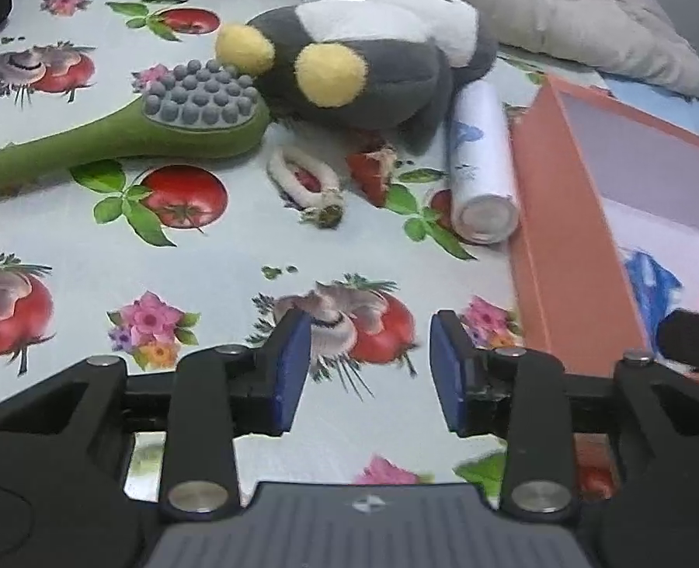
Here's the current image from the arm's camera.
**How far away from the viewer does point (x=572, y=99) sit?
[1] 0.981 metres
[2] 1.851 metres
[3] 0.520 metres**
[3]

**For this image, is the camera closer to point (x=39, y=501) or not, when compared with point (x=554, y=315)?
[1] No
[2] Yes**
[2]

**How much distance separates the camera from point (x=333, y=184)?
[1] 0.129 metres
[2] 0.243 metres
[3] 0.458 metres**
[3]

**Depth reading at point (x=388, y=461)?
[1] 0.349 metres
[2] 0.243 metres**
[1]

